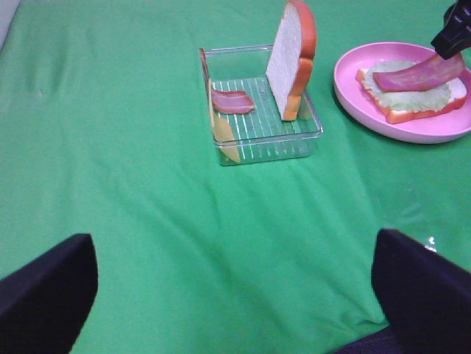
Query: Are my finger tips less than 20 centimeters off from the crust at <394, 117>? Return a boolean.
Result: false
